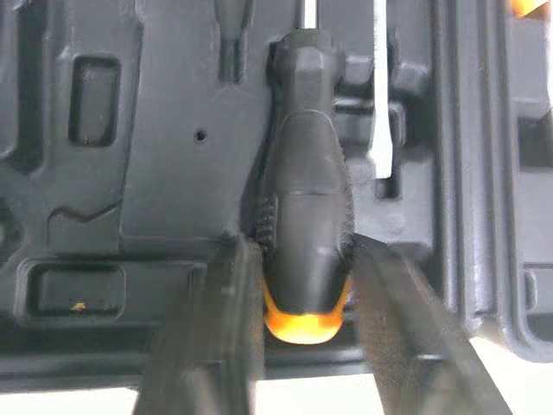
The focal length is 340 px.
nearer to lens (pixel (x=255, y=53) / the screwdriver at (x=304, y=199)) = the screwdriver at (x=304, y=199)
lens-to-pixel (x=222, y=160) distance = 10.3 cm
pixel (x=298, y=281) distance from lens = 8.2 cm
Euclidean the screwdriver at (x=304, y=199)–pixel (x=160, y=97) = 5.4 cm
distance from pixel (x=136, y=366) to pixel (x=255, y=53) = 9.8 cm
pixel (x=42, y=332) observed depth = 9.7 cm
